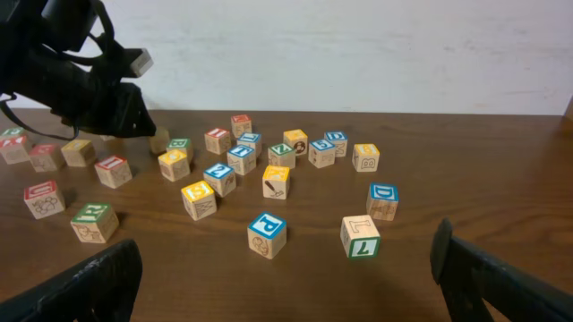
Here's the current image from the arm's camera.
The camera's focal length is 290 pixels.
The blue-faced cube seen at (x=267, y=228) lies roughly 20cm from the fingertips.
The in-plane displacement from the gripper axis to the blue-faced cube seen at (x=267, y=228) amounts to 2cm to the left and 11cm down.
